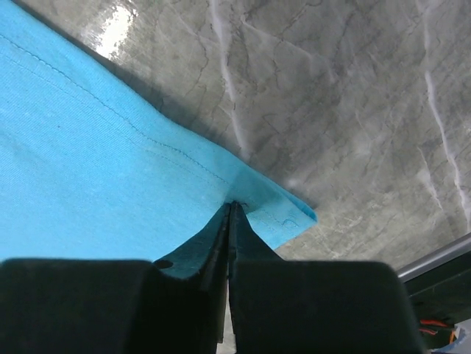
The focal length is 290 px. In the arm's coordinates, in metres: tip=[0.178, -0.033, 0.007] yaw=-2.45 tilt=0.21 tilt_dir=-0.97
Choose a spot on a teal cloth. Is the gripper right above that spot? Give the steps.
Teal cloth: at (105, 180)
Going straight down, the gripper lands at: (231, 210)
Gap right in the picture: about -0.058 m
Gap up in the picture: about 0.022 m
Picture right, in the arm's axes = (cos(yaw), sin(yaw)) = (cos(-2.45), sin(-2.45)) = (-0.770, -0.638)
Picture up, in the arm's axes = (-sin(yaw), cos(yaw)) = (0.638, -0.770)
Move = gap right * picture right + gap up * picture up = -0.058 * (-0.770, -0.638) + 0.022 * (0.638, -0.770) = (0.059, 0.020) m
Goal = tip + move = (0.178, -0.033) + (0.059, 0.020) = (0.237, -0.013) m
Distance to move = sqrt(0.059^2 + 0.020^2) = 0.062 m
Lined up (within 0.02 m)? 0.062 >= 0.02, so no
